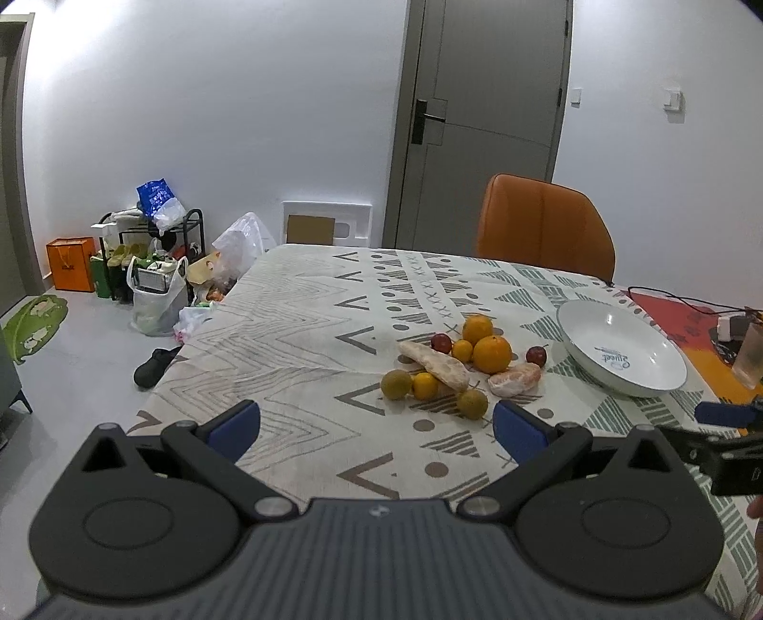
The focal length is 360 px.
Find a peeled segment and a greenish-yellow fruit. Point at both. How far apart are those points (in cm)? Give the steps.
Peeled segment: pixel (441, 365), depth ~ 32.5 cm
Greenish-yellow fruit: pixel (396, 384), depth ~ 30.9 cm
Gap in the image plane ~ 4.5 cm
Depth gap = 32.5 - 30.9 = 1.6 cm
Straight-line distance = sqrt(gap in the image plane**2 + depth gap**2) = sqrt(4.5**2 + 1.6**2) = 4.8 cm
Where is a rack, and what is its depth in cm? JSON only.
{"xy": [194, 218], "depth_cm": 170.4}
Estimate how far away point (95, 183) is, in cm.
154.7
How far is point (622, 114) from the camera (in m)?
1.051
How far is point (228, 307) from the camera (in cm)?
41.7
